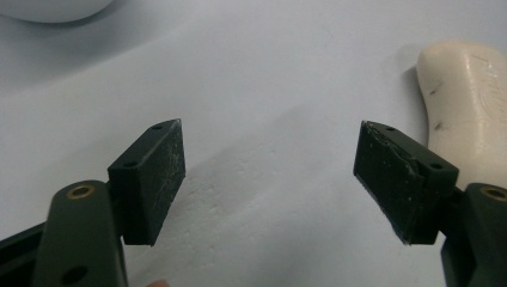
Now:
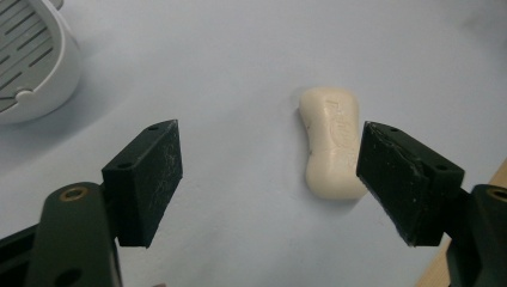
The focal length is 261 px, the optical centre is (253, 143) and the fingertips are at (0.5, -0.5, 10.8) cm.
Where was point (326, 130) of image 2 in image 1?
[472, 96]
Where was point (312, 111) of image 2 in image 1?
[445, 69]
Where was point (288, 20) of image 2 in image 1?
out of view
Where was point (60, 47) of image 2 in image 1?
out of view
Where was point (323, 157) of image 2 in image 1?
[465, 131]
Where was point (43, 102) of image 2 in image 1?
out of view
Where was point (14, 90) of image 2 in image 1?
out of view
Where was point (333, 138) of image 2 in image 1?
[483, 106]
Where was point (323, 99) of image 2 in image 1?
[466, 54]
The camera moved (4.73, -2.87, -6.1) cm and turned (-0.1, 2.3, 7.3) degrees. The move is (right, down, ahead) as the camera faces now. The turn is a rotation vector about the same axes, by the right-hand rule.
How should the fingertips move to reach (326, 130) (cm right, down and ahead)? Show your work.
Same point in image 1: (472, 96)
Lens distortion: small
With the camera's turn undone = (472, 96) rotated by (0.1, -2.3, -7.3) degrees = (447, 71)
Shift in x = 447 − 326 = 121 px
Pixels from centre = 447 − 253 = 194 px
Depth = (focal length × move right − pixels from centre × move ahead) ÷ shift = (261 × 4.73 − 194 × (-6.1)) ÷ 121 = (1234.53 − (-1183.4)) ÷ 121 = 2417.93 ÷ 121 = 20.0 cm
Right of the camera = (x − centre x) × depth ÷ focal length = (326 − 253) × 20.0 ÷ 261 = 5.6 cm
Down from the camera = (y − centre y) × depth ÷ focal length = (130 − 143) × 20.0 ÷ 261 = -1.0 cm
Offset = (right, down, depth) − fingertips = (5.6, -1.0, 20.0) − (0.5, -0.5, 10.8) = (5.1, -0.5, 9.2) cm
Would the fingertips close on that exact spot? no
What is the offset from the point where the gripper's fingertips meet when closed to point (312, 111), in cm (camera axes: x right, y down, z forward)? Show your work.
Same point in image 1: (445, 69)
Lens distortion: small
With the camera's turn undone = (445, 69) rotated by (0.1, -2.3, -7.3) degrees = (419, 48)
Shift in x = 419 − 312 = 107 px
Pixels from centre = 419 − 253 = 166 px
Depth = (focal length × move right − pixels from centre × move ahead) ÷ shift = (261 × 4.73 − 166 × (-6.1)) ÷ 107 = (1234.53 − (-1012.6)) ÷ 107 = 2247.13 ÷ 107 = 21.0 cm
Right of the camera = (x − centre x) × depth ÷ focal length = (312 − 253) × 21.0 ÷ 261 = 4.7 cm
Down from the camera = (y − centre y) × depth ÷ focal length = (111 − 143) × 21.0 ÷ 261 = -2.6 cm
Offset = (right, down, depth) − fingertips = (4.7, -2.6, 21.0) − (0.5, -0.5, 10.8) = (4.2, -2.1, 10.2) cm
Would the fingertips close on that exact spot? no
